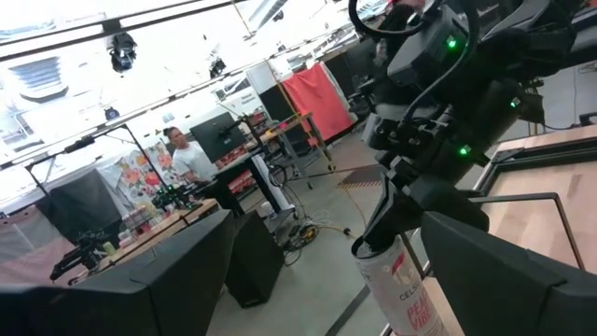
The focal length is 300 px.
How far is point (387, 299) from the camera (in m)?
0.34
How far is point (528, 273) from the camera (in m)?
0.06
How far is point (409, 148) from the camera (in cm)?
29.0
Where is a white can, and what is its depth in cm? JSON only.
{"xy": [396, 281], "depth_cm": 33.3}
